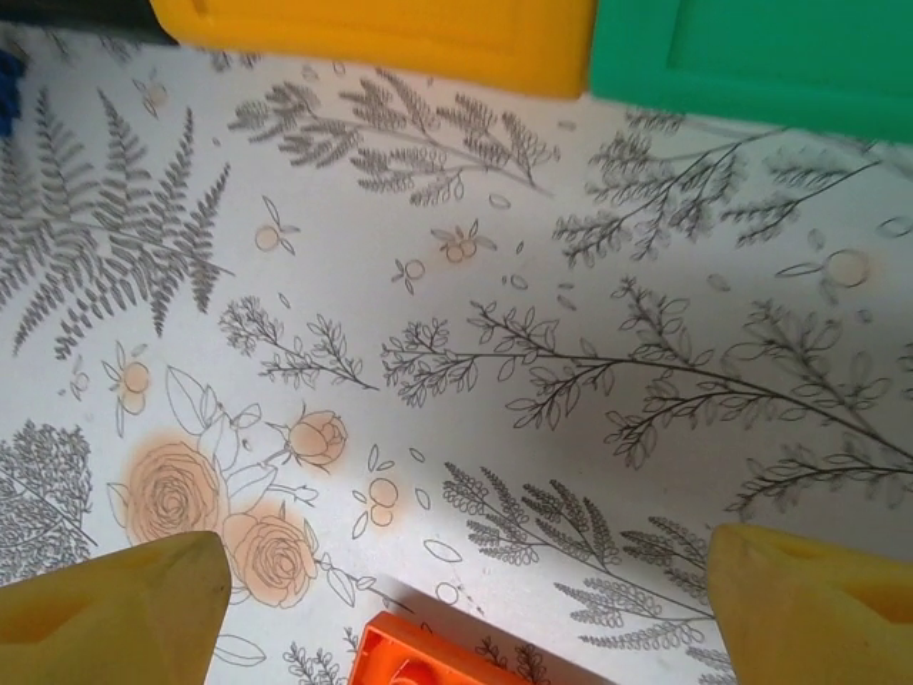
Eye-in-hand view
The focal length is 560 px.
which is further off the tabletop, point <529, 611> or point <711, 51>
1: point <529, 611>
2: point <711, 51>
2
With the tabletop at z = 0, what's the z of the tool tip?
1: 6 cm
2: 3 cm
1
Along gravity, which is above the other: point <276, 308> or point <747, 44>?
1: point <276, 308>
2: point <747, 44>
2
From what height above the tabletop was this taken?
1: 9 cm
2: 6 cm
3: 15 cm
3
